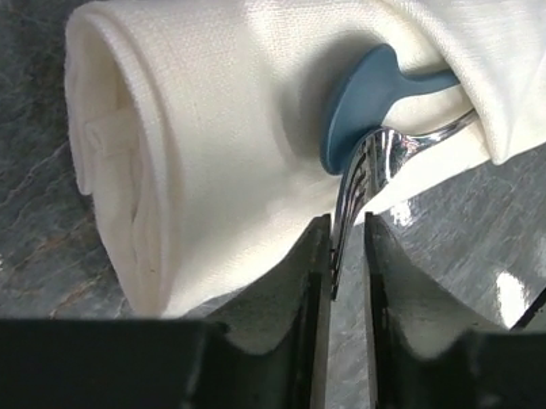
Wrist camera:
Along the gripper's pointing direction, how far is the fingertip plane from the blue spoon? No need to be exact.
=> approximately 1 in
Is the target, the cloth located at <199, 90>, left or right of where the fingers are?
=> left
Is the arm lined up on the blue spoon, give or take 0.5 in? Reply YES or NO.
=> NO
